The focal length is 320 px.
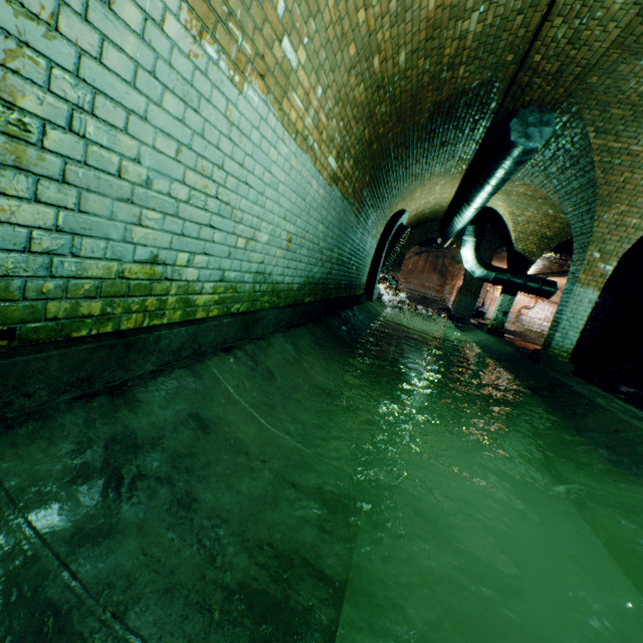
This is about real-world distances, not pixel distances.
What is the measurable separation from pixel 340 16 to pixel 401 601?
13.0 ft

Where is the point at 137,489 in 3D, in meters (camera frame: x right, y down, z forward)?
(-0.74, 0.67, 1.28)

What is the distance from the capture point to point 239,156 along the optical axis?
2.17 meters

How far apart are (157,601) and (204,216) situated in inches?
73.5

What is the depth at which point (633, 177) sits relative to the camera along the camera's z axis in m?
5.73

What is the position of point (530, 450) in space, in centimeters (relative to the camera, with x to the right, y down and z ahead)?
(229, 141, 351)

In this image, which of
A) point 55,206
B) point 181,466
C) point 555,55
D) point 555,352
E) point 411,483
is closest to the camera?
point 55,206

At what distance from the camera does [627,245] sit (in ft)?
20.8

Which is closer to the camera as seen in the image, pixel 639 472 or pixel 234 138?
pixel 234 138

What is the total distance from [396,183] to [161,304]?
7.40 m

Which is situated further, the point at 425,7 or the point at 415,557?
the point at 425,7

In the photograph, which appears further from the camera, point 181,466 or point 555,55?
point 555,55

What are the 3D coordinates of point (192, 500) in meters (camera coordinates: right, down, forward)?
(-0.56, 0.78, 1.39)

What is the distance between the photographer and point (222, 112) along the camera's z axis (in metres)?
1.89

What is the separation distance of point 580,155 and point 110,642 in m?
8.39

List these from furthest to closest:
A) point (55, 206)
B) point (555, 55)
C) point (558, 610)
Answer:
point (555, 55) → point (558, 610) → point (55, 206)

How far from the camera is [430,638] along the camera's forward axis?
1311mm

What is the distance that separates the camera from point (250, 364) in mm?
2607

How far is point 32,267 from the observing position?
121cm

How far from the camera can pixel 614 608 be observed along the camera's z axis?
172 cm

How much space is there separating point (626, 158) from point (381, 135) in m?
4.35

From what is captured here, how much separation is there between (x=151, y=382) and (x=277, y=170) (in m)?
1.96

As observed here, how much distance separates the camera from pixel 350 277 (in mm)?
7590
